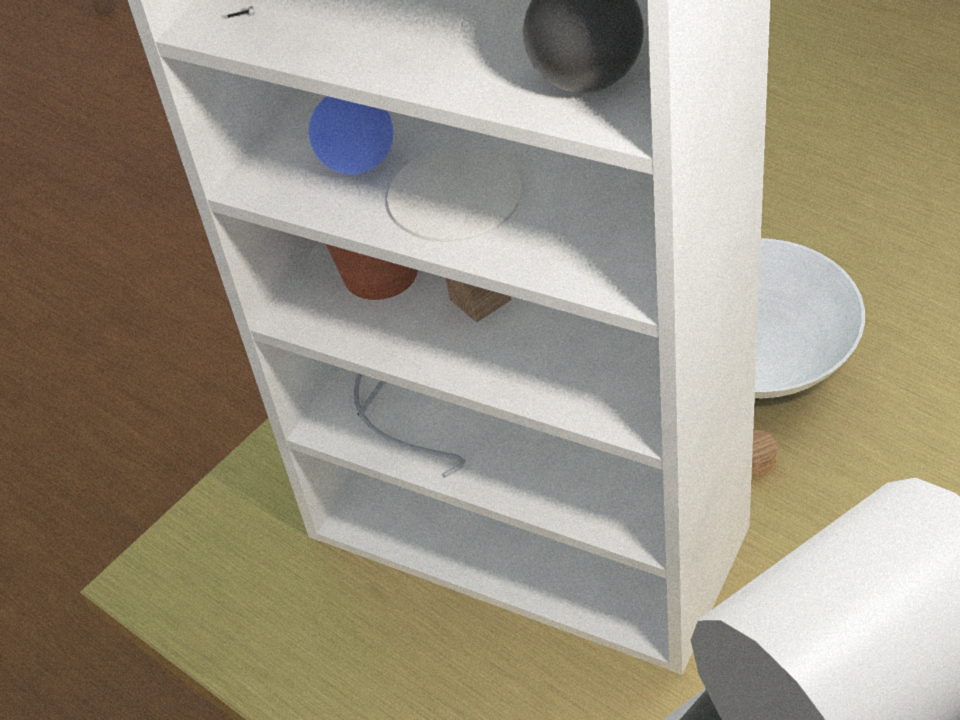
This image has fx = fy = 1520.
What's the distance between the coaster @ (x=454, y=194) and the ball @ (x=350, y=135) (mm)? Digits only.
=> 78
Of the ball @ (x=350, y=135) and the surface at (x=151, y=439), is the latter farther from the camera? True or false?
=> True.
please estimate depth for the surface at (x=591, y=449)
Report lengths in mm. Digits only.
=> 1187
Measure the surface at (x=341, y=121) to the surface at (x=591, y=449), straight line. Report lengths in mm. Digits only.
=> 348
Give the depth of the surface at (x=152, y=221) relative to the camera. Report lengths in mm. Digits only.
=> 3033
